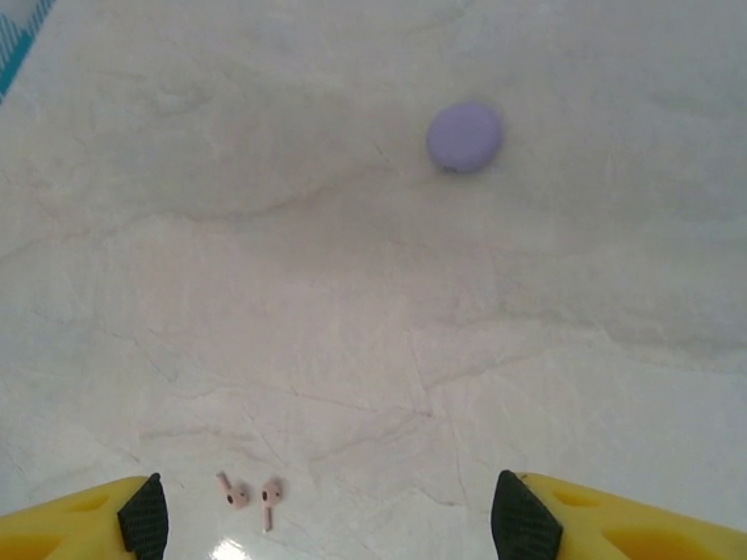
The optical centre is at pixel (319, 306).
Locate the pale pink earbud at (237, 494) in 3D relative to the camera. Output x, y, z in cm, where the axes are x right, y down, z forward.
(-5.7, 13.1, 35.9)
